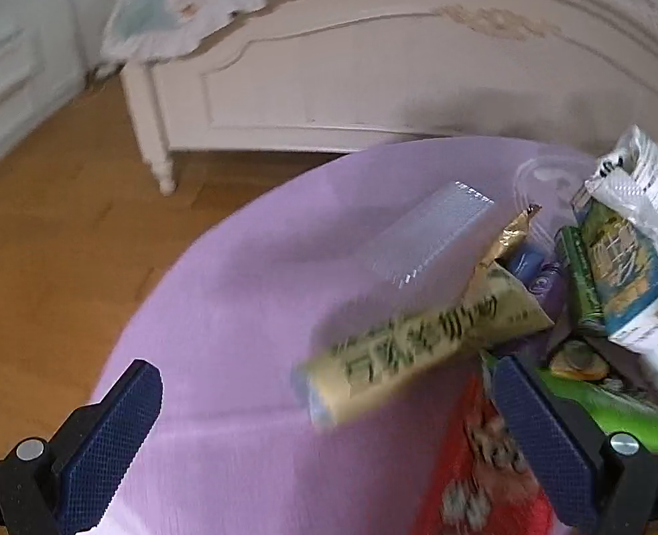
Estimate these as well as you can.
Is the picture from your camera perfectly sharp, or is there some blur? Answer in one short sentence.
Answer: There is some blur, and the packet in the middle looks smeared.
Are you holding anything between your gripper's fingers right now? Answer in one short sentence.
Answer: No, the gripper is open and isn't holding anything.
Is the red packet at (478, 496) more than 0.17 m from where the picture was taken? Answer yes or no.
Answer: No.
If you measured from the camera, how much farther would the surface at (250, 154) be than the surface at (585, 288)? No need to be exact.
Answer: 1.17 m.
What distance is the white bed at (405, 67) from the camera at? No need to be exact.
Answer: 0.92 m.
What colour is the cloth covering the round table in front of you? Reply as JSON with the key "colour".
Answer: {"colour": "purple"}
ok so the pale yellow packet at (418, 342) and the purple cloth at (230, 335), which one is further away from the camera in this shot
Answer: The purple cloth.
